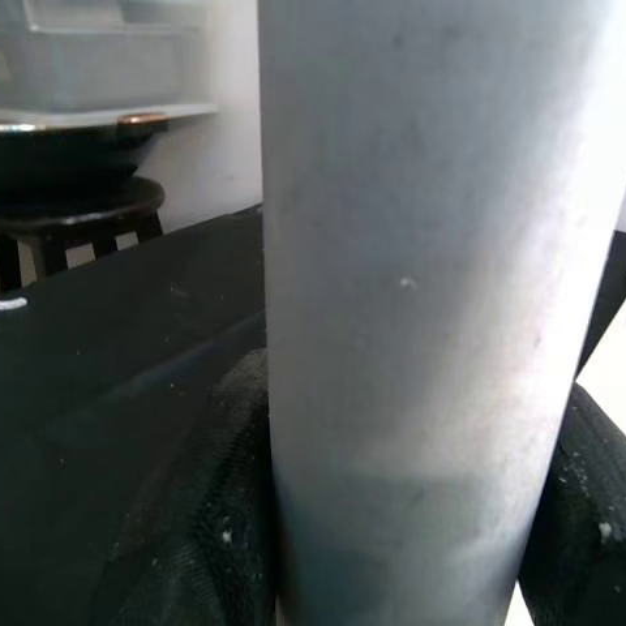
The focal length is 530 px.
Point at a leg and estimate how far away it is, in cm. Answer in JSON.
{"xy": [442, 261], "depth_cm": 5.0}
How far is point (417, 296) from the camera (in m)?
0.051
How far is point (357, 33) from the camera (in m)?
0.048
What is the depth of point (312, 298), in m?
0.054
